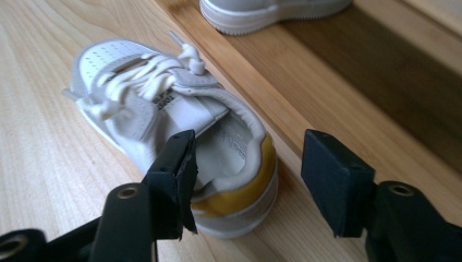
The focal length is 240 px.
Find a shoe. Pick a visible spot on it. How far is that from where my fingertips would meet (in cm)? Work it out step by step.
Where the fingertips would meet: at (249, 144), depth ≈ 11.2 cm
Shoe: at (146, 94), depth ≈ 12.6 cm
Ahead = object depth − fingertip depth = 12.6 − 11.2 = 1.4 cm
Right of the fingertips ≈ -5.4 cm
Down from the fingertips ≈ -2.6 cm
Straight-line distance = √(ahead² + right² + down²) = √(1.4² + (-5.4)² + (-2.6)²) = 6.2 cm
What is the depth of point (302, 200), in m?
0.153
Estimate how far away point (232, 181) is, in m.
0.095
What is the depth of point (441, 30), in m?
0.234
